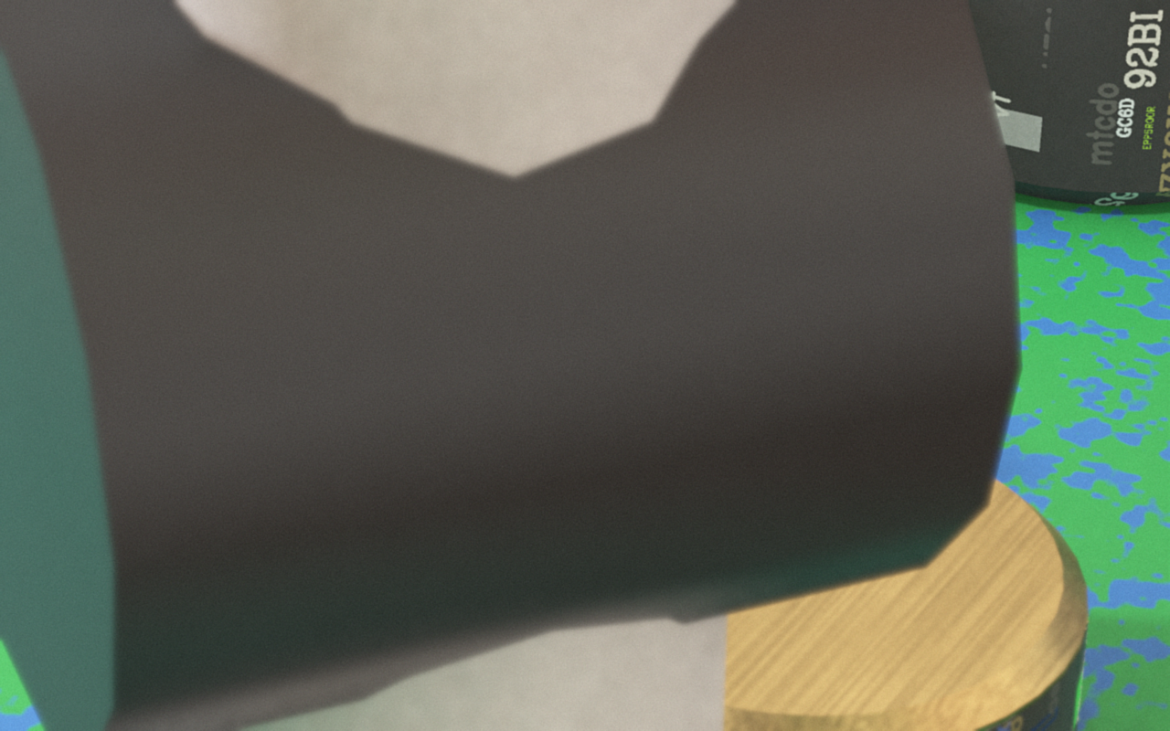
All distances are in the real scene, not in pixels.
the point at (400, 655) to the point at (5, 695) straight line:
23 centimeters
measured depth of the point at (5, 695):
55 centimeters
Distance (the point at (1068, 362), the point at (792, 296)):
32 centimeters
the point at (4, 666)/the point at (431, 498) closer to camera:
The point at (431, 498)
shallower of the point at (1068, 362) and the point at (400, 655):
The point at (400, 655)
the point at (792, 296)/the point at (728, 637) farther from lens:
The point at (728, 637)
